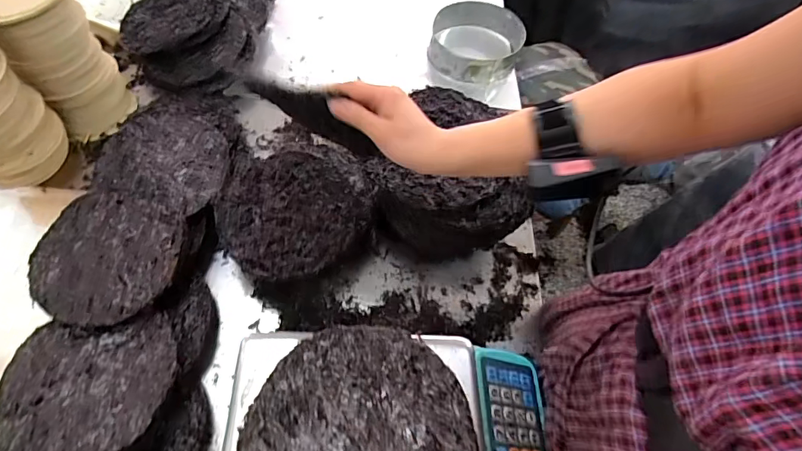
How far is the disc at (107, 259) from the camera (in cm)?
59.2
